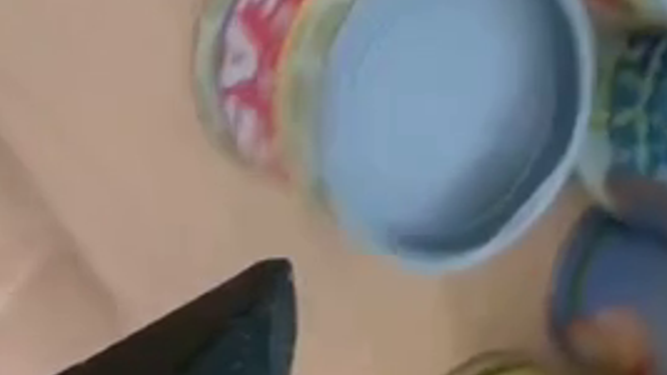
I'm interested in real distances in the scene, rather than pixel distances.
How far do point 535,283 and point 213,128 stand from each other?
0.418 ft

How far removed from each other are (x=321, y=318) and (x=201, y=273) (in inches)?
1.43

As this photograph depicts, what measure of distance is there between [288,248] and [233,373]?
0.395 ft

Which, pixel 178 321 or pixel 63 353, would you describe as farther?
pixel 63 353

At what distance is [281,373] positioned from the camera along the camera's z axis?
0.100m

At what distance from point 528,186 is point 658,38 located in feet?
0.273

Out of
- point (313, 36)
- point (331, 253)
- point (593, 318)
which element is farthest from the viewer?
point (593, 318)

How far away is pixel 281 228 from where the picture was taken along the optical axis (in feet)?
0.664

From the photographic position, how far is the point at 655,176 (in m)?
0.200

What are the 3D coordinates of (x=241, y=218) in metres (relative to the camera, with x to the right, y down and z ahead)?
(-0.020, 0.007, 0.196)

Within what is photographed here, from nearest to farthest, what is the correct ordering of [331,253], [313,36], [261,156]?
[313,36] < [261,156] < [331,253]

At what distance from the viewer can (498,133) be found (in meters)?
0.154

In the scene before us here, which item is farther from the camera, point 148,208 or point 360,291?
point 360,291

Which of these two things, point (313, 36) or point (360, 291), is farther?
point (360, 291)

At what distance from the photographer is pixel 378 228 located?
0.145 metres

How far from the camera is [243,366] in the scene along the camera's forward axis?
0.287 ft

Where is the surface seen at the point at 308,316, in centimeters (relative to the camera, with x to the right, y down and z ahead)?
(-0.5, 3.3, 21.3)

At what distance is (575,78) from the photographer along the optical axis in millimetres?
153

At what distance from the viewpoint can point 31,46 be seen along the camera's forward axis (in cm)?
16.4

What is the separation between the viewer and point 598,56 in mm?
221

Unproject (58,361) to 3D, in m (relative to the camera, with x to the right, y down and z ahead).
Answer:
(-0.069, 0.045, 0.227)

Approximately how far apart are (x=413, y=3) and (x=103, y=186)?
79 millimetres
